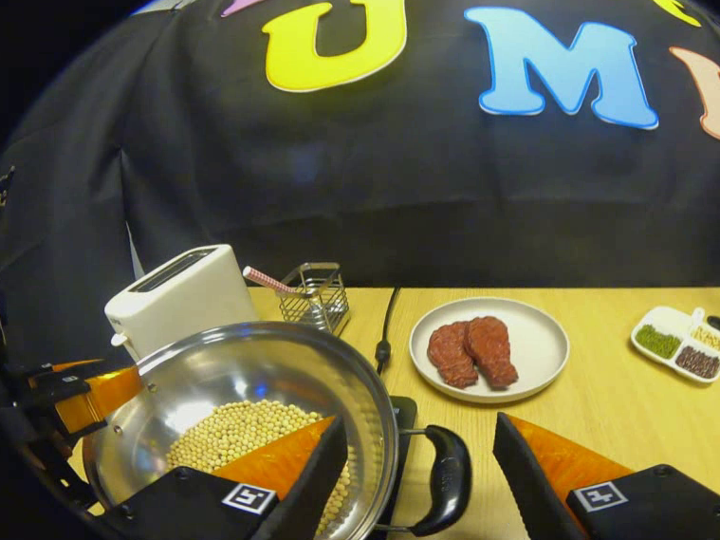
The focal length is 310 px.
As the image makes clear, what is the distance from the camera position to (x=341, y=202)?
58.5 cm

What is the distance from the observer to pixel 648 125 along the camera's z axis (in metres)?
0.302

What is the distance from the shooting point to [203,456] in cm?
18.8

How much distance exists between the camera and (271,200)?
61.2 centimetres

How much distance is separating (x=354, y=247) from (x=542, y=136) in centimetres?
43.4

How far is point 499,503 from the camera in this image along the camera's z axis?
16.2 cm

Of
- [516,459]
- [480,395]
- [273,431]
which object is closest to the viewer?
[516,459]

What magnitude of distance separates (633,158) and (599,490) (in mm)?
604

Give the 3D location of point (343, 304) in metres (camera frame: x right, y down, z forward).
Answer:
(-0.026, 0.060, 0.471)

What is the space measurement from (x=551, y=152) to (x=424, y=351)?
43.3 cm

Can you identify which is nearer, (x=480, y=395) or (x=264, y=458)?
(x=264, y=458)

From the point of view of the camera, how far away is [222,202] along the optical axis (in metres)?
0.621

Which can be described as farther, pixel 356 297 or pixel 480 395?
pixel 356 297

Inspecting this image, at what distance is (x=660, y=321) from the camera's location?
0.941ft

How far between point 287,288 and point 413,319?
194 millimetres

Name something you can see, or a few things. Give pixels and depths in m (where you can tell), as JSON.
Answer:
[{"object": "cable", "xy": [384, 344]}, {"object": "wooden table", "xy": [665, 439]}, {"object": "steel pot", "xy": [237, 373], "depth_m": 0.264}, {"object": "black induction cooktop", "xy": [405, 411]}, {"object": "white toaster", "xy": [176, 298], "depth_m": 0.323}, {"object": "wire utensil rack", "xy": [314, 295]}]

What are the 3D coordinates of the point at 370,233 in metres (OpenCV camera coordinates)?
(0.019, -0.081, 0.597)

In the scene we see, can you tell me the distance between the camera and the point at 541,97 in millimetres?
376
